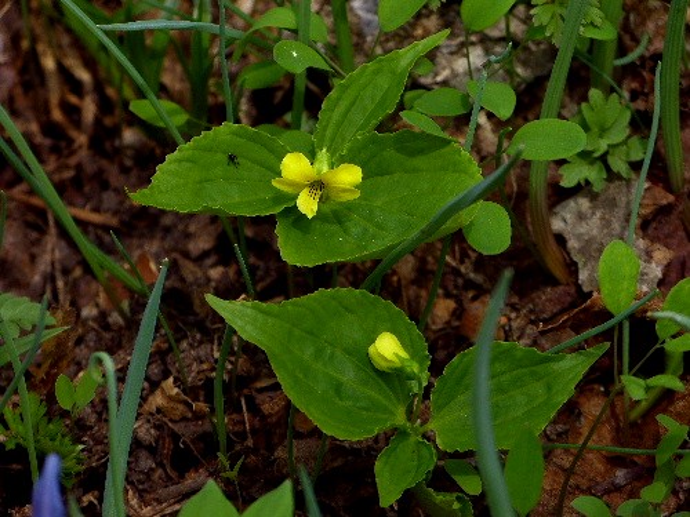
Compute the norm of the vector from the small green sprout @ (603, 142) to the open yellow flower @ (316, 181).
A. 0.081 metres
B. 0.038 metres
A.
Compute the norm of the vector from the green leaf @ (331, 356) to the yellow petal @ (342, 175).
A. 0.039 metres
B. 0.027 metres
A.
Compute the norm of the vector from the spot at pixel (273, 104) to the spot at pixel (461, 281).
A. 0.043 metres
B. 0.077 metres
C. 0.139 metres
B.
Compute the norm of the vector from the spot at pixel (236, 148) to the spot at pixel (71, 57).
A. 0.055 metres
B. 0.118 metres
B.
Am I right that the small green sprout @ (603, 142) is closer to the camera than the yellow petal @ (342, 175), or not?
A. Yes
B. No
B.
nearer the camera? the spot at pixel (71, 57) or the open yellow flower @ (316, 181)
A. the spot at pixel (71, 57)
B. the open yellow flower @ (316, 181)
B.
